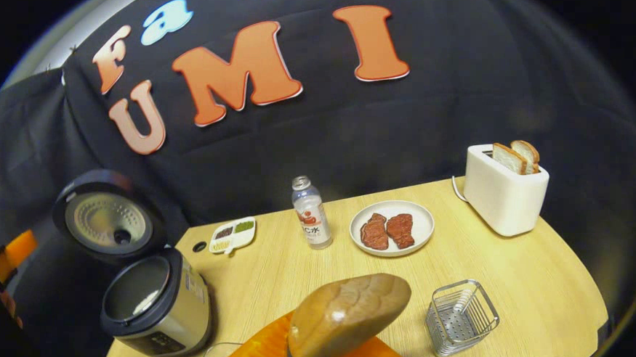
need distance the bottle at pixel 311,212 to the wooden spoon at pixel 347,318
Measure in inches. Best guess: 16.7 in.
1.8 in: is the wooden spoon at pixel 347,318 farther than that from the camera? yes
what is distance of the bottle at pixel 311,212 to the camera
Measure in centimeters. That's 48.7 cm.
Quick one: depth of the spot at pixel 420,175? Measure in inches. I'd estimate 29.0 in.
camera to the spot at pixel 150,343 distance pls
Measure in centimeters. About 20.6 cm.
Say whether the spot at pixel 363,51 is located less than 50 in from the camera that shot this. yes
